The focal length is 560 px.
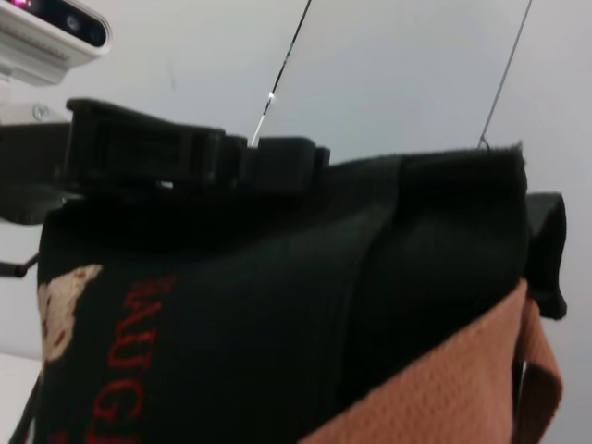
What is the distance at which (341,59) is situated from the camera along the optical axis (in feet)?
2.738

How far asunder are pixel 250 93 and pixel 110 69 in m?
0.224

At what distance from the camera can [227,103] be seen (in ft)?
2.877

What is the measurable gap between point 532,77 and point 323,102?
307mm

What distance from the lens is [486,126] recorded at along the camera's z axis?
24.71 inches

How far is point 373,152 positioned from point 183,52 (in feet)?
1.055

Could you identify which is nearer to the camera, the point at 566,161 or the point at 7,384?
the point at 566,161

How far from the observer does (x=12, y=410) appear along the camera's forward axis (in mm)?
583

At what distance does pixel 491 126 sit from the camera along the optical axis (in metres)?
0.622

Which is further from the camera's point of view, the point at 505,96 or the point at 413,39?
the point at 413,39

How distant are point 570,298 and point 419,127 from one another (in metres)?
0.279

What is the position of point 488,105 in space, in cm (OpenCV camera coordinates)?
(21.0, -13.2, 63.4)

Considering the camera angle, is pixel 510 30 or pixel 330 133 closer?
pixel 510 30

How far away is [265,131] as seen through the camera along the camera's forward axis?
0.896 metres

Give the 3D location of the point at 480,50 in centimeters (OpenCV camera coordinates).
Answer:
(21.1, -20.5, 67.0)

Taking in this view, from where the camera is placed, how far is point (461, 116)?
2.145 feet

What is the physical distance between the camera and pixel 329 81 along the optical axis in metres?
0.834

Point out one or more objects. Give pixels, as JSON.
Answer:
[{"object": "bag", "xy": [278, 305]}, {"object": "strap", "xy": [444, 389]}]
